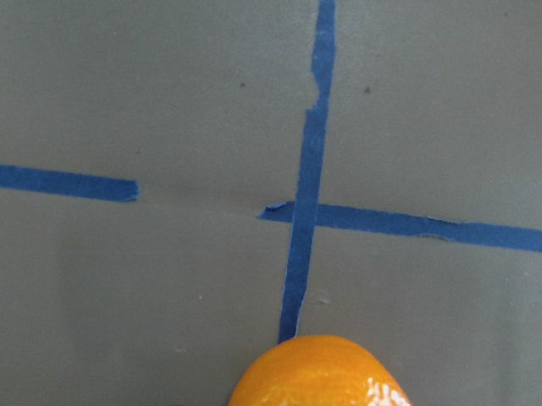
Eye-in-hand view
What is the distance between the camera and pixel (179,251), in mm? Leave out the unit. 166
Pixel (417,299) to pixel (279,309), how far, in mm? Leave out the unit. 60
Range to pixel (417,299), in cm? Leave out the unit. 17.0
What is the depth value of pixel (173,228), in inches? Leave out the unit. 6.5
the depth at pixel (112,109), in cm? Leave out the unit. 16.6
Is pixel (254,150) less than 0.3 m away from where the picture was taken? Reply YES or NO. YES
